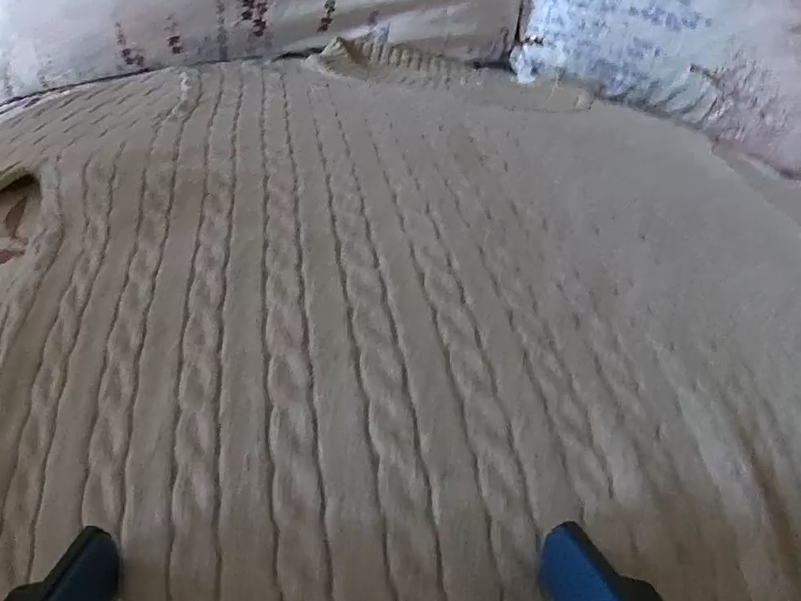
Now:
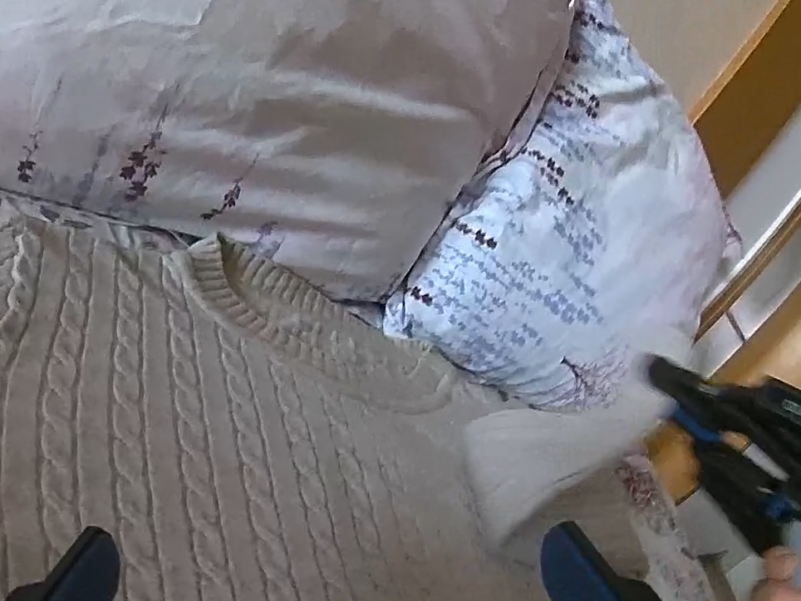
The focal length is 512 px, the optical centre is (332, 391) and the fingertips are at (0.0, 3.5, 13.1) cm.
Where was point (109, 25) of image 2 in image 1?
out of view
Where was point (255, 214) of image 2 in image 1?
[356, 10]
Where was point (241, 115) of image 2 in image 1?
out of view
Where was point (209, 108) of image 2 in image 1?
out of view
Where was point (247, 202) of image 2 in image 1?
[344, 3]
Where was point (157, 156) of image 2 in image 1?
out of view
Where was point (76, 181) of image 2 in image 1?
[214, 36]
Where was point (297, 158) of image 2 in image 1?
out of view
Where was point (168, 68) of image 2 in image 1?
out of view
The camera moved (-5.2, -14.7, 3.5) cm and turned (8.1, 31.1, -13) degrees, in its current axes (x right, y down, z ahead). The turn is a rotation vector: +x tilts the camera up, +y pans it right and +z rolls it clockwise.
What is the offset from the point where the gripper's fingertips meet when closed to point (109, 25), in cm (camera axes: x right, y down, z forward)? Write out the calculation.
Same point in image 1: out of view, so can't triangulate
Estimated depth ≈ 18.1 cm
Right of the camera ≈ -10.7 cm
Down from the camera ≈ -17.5 cm
From the fingertips = (right, down, depth) − fingertips = (-10.7, -17.5, 18.1) − (0.0, 3.5, 13.1) = (-10.7, -21.0, 5.0) cm
Would the fingertips close on that exact spot? no
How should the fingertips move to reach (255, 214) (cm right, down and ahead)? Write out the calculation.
Same point in image 1: (356, 10)
Lens distortion: too large to triangulate
Estimated depth ≈ 30.0 cm
Right of the camera ≈ -4.8 cm
Down from the camera ≈ -10.9 cm
From the fingertips = (right, down, depth) − fingertips = (-4.8, -10.9, 30.0) − (0.0, 3.5, 13.1) = (-4.8, -14.4, 16.9) cm
Would the fingertips close on that exact spot? no
